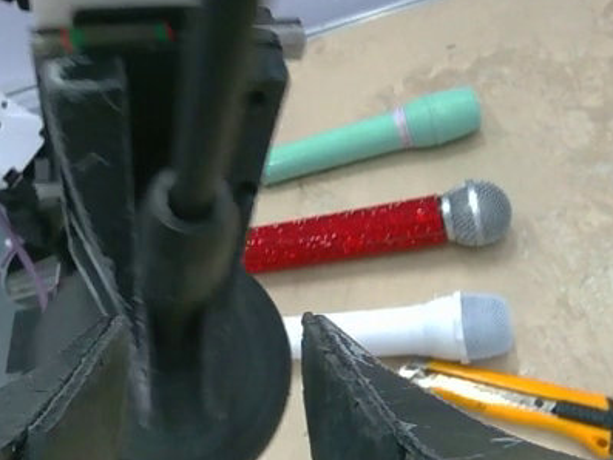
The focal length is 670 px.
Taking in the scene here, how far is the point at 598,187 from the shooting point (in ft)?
1.810

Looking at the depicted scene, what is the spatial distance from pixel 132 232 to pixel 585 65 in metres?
0.540

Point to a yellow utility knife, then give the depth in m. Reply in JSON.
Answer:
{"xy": [511, 395], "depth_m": 0.460}

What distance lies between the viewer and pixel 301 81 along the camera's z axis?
2.346 ft

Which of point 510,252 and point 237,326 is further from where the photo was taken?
point 510,252

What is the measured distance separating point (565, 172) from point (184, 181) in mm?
483

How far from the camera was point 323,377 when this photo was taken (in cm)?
11.1

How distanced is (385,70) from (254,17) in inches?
23.53

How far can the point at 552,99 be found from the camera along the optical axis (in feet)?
2.012

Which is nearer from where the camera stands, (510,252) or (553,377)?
(553,377)

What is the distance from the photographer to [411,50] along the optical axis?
69.8 centimetres

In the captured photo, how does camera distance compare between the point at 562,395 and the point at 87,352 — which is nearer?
the point at 87,352

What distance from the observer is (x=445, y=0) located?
0.727 m

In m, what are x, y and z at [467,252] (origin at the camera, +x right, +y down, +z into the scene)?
(0.123, 0.017, 0.547)

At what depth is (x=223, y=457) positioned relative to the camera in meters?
0.251

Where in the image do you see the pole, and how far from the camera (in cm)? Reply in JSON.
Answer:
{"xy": [209, 127], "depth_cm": 13.3}

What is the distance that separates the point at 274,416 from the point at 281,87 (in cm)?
13.4

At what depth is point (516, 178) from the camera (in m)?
0.575

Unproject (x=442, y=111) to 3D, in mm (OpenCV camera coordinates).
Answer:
(113, -101, 587)
